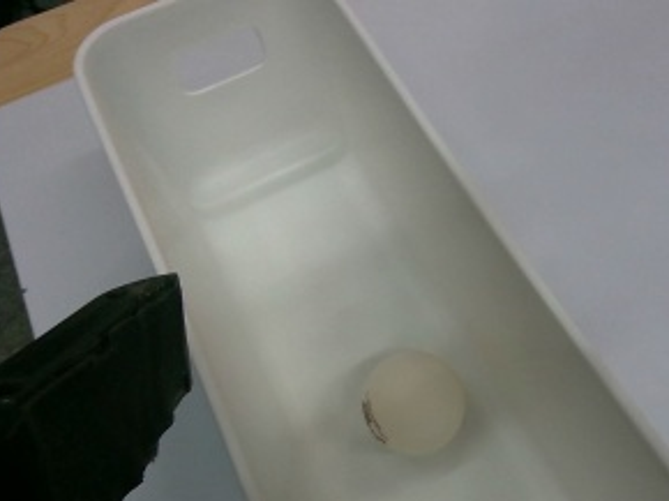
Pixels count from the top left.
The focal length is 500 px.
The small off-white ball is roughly 4.5 centimeters across.
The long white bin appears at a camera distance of 15.6 centimeters.
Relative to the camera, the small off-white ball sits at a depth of 21.3 centimeters.
